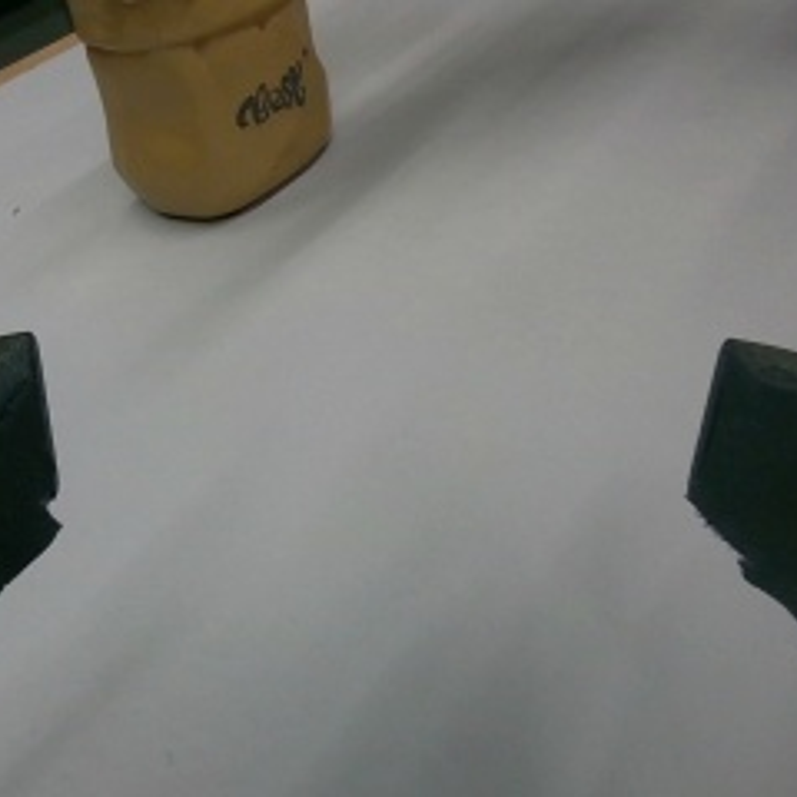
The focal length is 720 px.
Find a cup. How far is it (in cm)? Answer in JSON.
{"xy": [210, 101], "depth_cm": 22.9}
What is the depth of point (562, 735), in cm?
11.9
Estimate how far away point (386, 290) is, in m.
0.21
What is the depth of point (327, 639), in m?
0.14
